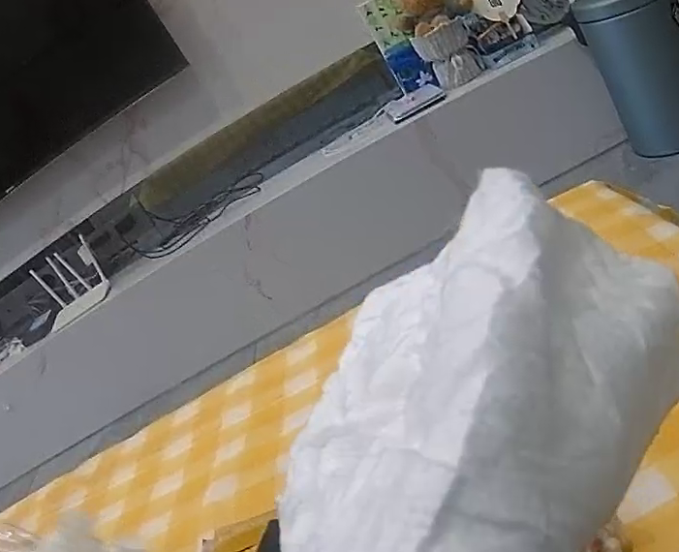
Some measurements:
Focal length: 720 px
Which of these two is further from the camera: the spot at (677, 91), the spot at (480, 78)? -> spot at (480, 78)
the spot at (521, 125) further than 3 m from cam -> No
Camera distance of the spot at (335, 271) in m? -> 1.84
Need depth of the spot at (223, 309) from the camera. In m, please. -> 1.86
Find the distance between the spot at (10, 76) and the camera. In m, please. -> 1.75
